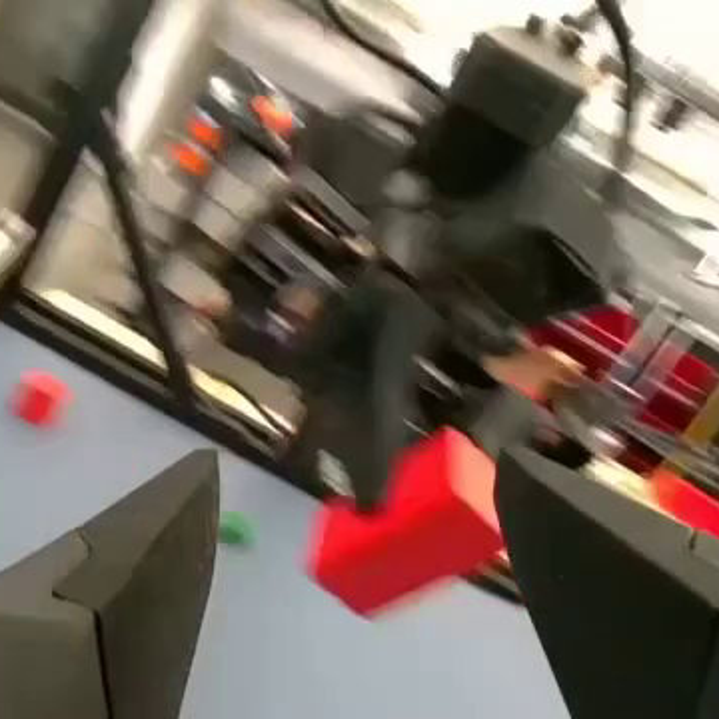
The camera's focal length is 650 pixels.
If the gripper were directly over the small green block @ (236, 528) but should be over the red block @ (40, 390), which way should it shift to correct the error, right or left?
Left

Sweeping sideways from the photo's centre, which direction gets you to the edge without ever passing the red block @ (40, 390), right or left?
Right

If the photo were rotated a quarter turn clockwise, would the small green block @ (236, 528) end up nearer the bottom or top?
Top

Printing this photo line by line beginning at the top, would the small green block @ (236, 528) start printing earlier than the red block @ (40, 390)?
No

